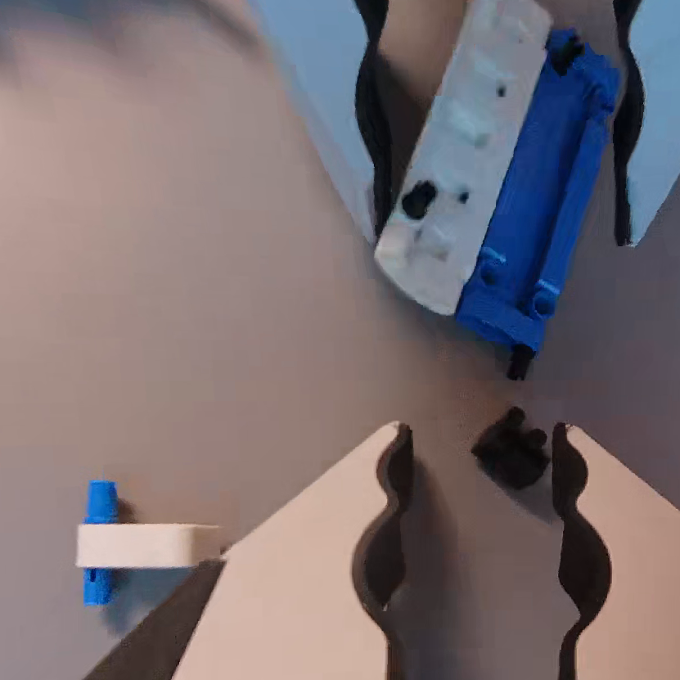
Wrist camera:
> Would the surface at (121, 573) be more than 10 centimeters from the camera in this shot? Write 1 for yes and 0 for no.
1
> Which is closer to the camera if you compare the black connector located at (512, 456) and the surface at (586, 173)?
Going with the black connector located at (512, 456).
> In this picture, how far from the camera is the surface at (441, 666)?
It's roughly 14 centimeters from the lens.
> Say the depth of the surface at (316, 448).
It's 15 centimeters away.
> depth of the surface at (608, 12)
21 centimeters or so.
